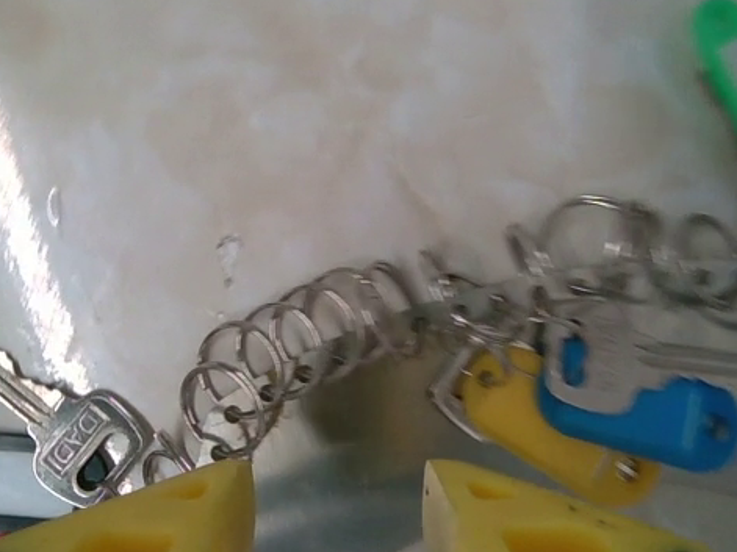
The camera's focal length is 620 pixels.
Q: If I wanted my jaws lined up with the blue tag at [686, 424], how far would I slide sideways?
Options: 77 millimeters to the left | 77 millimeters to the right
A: 77 millimeters to the right
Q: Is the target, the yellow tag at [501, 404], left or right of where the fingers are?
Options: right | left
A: right
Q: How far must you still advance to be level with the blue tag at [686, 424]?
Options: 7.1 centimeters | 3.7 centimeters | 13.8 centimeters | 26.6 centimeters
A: 3.7 centimeters
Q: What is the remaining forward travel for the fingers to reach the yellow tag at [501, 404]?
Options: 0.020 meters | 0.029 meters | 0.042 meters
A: 0.042 meters
